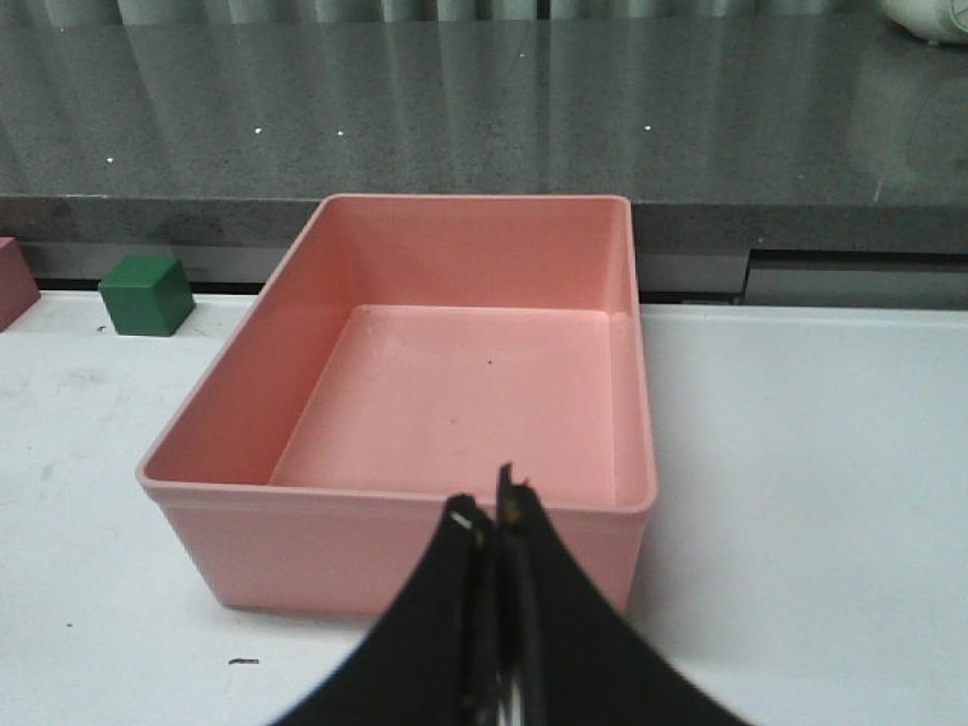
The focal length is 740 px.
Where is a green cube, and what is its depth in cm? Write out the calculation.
Position in the image: (145, 294)
Edges: (146, 256), (146, 335)
Size in pixels = 335 - 256 = 79 px
Physical size ≈ 6.7 cm
Depth = focal length · physical size / size in pixels = 740 · 6.7 / 79 = 62.8 cm
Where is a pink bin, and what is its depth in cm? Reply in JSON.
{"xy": [431, 341], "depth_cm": 60.2}
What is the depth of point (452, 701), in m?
0.064
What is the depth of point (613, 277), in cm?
58.7
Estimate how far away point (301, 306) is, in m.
0.538
